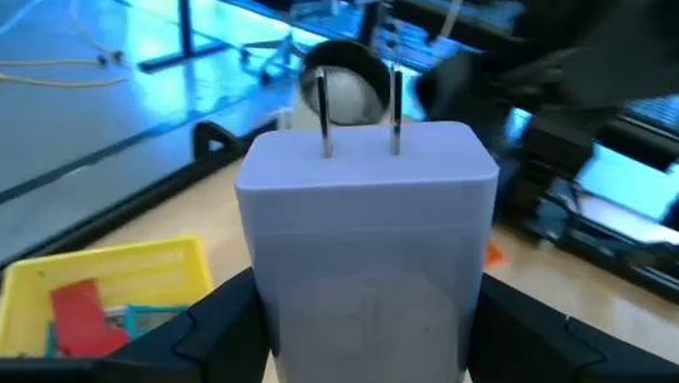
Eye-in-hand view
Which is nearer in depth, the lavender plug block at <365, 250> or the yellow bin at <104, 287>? lavender plug block
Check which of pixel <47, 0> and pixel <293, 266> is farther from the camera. pixel <47, 0>
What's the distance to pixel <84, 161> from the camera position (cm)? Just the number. 179.6
